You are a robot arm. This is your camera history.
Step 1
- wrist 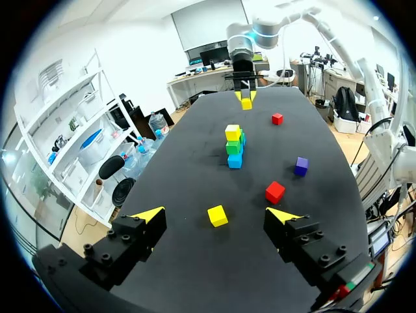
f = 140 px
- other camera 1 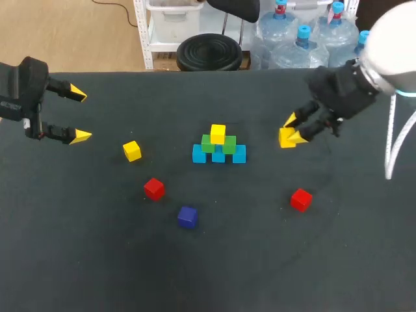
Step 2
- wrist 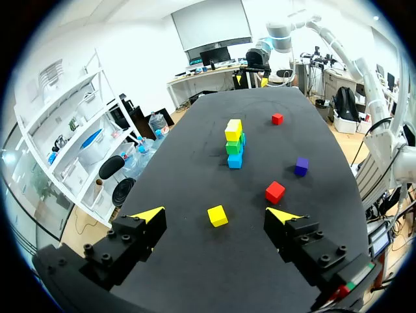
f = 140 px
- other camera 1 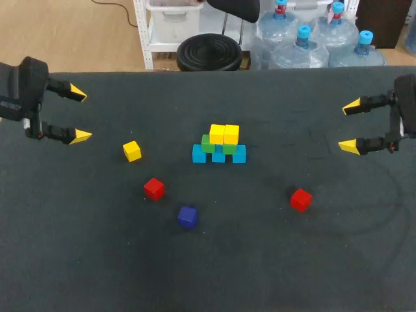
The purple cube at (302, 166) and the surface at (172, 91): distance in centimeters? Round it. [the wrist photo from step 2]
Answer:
317 cm
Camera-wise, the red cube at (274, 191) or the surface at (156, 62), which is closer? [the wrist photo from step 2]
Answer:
the red cube at (274, 191)
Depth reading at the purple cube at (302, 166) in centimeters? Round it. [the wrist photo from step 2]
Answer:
27 cm
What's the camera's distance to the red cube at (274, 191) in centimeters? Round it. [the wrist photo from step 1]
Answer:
25 cm
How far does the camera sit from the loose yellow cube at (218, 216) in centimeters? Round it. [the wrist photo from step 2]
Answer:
25 cm
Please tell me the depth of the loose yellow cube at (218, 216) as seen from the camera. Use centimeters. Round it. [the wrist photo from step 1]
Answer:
25 cm
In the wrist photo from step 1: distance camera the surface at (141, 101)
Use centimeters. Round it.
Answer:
213 cm
